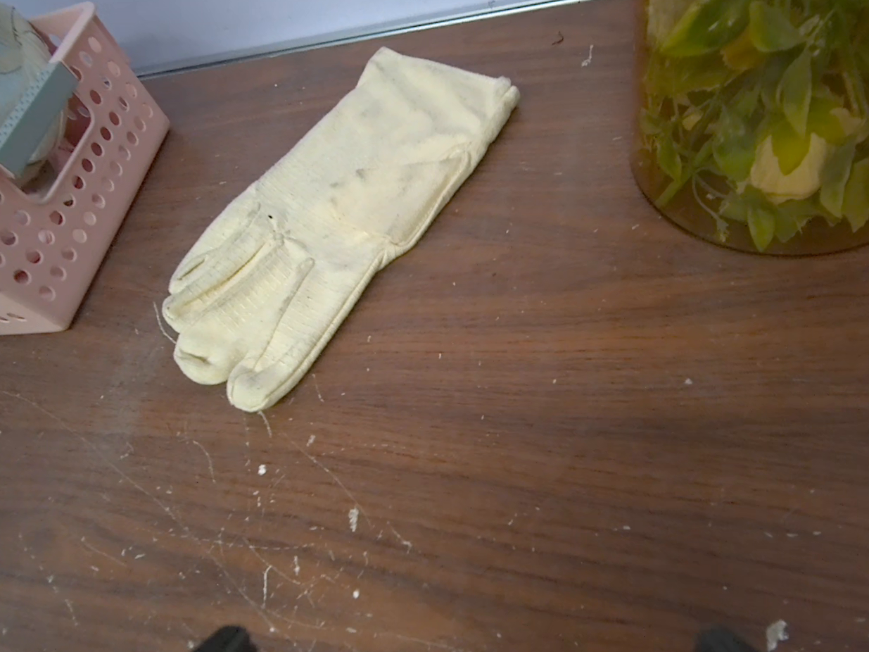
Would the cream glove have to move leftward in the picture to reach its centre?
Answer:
no
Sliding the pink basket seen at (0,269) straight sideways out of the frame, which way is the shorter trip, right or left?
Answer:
left
